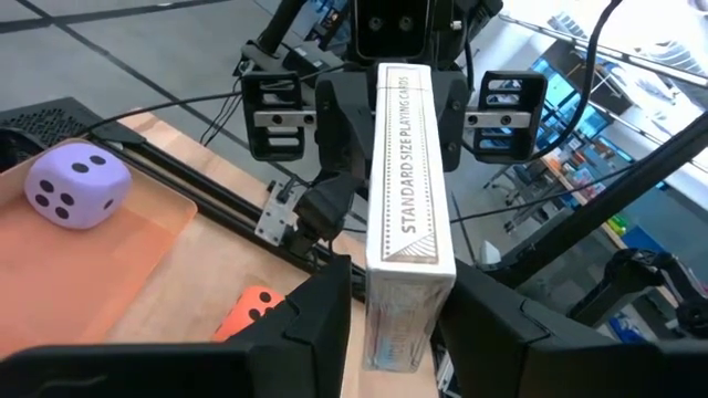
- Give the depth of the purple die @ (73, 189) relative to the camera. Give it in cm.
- Around 41.7 cm.
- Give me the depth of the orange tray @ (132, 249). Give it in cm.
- I'd estimate 48.6 cm.
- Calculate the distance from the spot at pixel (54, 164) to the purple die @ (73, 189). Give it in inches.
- I get 1.4 in.
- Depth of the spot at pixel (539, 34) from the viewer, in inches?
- Maybe 181.5 in.
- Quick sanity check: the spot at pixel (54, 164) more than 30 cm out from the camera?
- yes
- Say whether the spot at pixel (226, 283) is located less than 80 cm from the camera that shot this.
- yes
